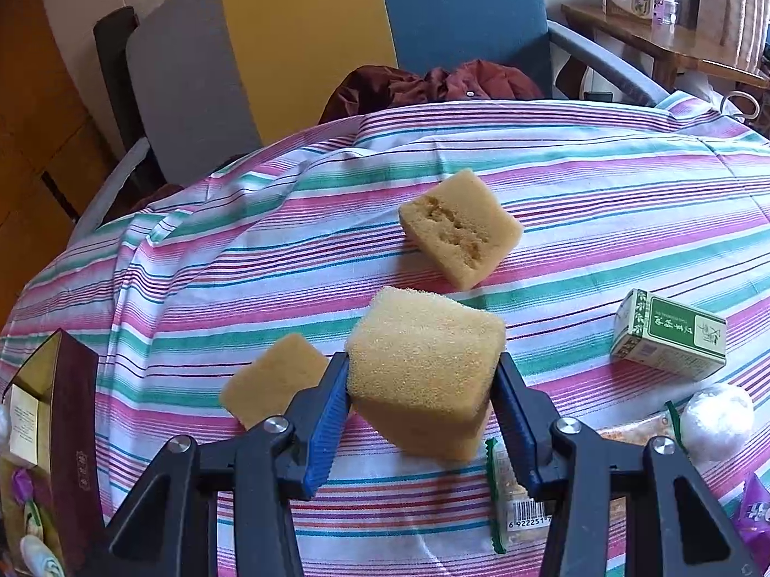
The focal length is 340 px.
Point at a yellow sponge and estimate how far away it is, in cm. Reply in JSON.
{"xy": [457, 221], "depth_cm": 21.3}
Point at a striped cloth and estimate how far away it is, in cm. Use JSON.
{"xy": [674, 201], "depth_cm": 23.9}
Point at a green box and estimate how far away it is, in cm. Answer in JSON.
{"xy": [659, 333], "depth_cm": 14.7}
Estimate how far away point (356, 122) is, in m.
0.335
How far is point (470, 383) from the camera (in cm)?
10.2
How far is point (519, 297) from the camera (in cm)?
20.9
